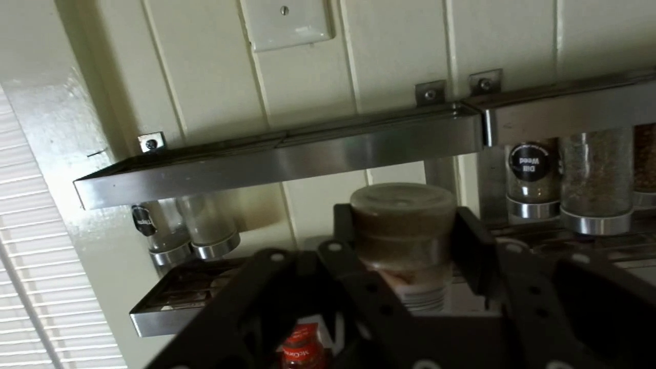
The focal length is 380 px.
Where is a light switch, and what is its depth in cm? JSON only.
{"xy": [288, 23], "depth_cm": 31.3}
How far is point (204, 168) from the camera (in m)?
0.283
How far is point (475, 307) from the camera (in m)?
0.295
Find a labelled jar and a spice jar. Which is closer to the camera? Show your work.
Labelled jar: at (203, 209), depth ≈ 34.1 cm
Spice jar: at (404, 211), depth ≈ 15.0 cm
Depths: 15.0 < 34.1
Answer: spice jar
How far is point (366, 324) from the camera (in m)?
0.083
